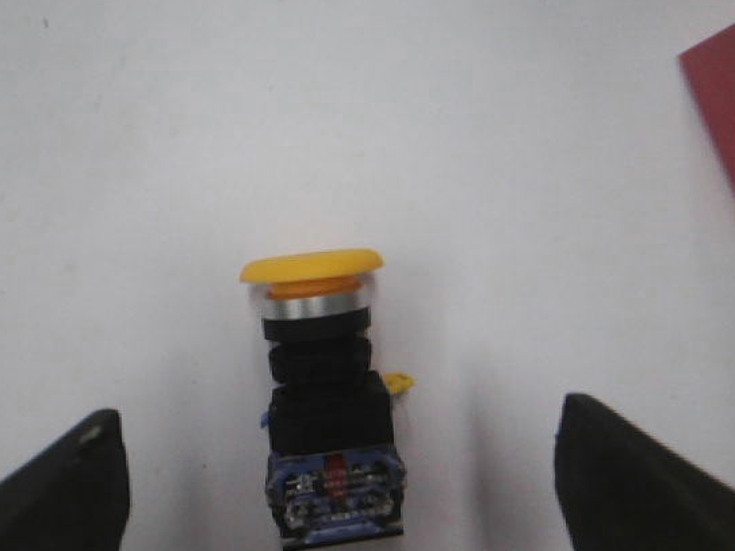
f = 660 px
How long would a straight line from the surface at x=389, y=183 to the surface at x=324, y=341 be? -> 5.7 cm
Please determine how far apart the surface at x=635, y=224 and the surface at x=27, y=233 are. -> 17.9 cm
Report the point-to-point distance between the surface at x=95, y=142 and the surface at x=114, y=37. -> 3.1 cm
